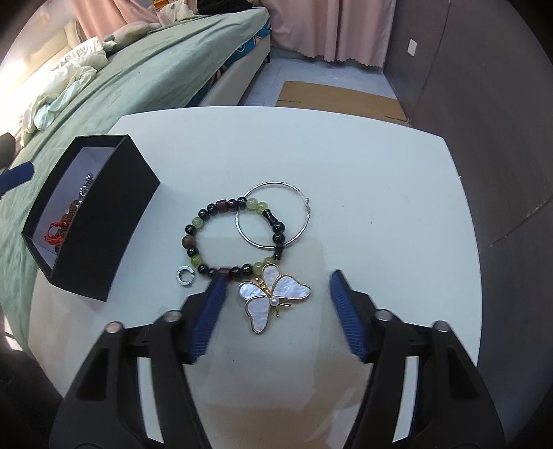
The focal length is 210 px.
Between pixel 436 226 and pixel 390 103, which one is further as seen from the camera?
pixel 390 103

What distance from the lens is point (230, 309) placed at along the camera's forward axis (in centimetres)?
11.8

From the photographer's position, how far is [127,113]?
0.868 feet

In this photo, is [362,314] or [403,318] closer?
[362,314]

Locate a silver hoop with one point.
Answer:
(273, 216)

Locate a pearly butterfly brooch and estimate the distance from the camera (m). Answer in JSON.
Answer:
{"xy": [273, 297], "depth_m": 0.120}

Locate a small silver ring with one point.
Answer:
[185,275]

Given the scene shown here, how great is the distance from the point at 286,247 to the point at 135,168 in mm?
126

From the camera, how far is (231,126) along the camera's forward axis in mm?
192

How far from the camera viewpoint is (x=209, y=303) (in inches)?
3.53

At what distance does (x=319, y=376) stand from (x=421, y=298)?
83 millimetres

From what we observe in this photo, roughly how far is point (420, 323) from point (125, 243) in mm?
222

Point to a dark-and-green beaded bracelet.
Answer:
[194,238]

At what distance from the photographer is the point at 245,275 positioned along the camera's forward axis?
0.415ft

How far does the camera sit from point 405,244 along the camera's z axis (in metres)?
0.13

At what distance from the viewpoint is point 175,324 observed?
0.07m

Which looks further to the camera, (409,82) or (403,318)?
(409,82)

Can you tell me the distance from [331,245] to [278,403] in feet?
0.35

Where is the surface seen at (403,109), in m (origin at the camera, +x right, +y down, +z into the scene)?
(0.697, -0.615, 0.894)

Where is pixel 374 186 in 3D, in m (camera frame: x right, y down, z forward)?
(0.076, -0.028, 0.152)

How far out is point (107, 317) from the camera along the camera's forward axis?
0.11 meters
